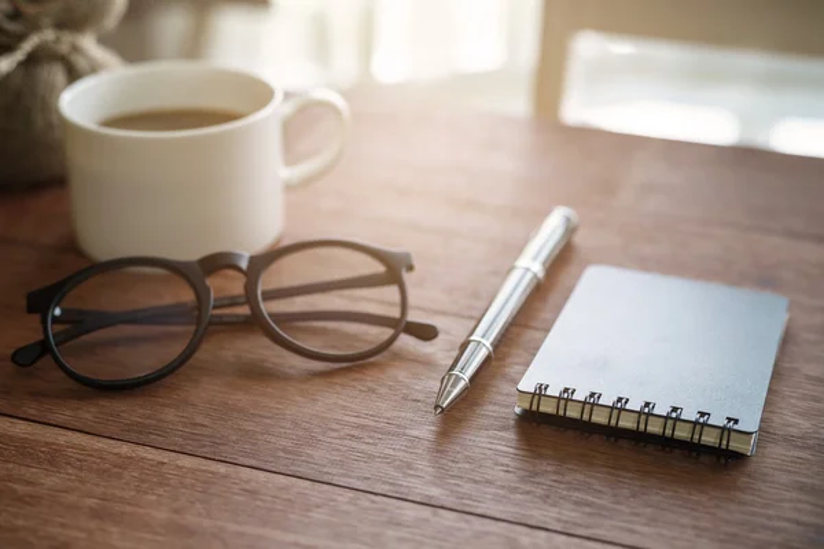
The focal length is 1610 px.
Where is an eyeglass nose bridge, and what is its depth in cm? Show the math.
Pixel: (224, 262)
Opposite edges: (198, 264), (247, 260)
Size in pixels = √((247 - 198)² + (264 - 260)²) = 49 px
Actual size ≈ 1.8 cm
Depth = focal length × actual size / size in pixels = 1610 × 1.8 / 49 = 59.1 cm
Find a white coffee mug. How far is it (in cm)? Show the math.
Pixel: (183, 164)
Opposite edges: (67, 174), (342, 144)
Size in pixels = √((342 - 67)² + (174 - 144)²) = 277 px
Actual size ≈ 10.4 cm
Depth = focal length × actual size / size in pixels = 1610 × 10.4 / 277 = 60.4 cm
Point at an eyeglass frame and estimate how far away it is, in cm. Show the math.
Pixel: (205, 305)
Opposite edges: (15, 350), (403, 288)
Size in pixels = √((403 - 15)² + (350 - 288)²) = 393 px
Actual size ≈ 13.9 cm
Depth = focal length × actual size / size in pixels = 1610 × 13.9 / 393 = 56.9 cm
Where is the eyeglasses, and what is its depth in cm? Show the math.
Pixel: (180, 306)
Opposite edges: (15, 352), (403, 290)
Size in pixels = √((403 - 15)² + (352 - 290)²) = 393 px
Actual size ≈ 14.2 cm
Depth = focal length × actual size / size in pixels = 1610 × 14.2 / 393 = 58.2 cm
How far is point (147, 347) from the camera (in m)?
0.57
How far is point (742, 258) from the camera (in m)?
0.64
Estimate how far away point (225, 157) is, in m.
0.60
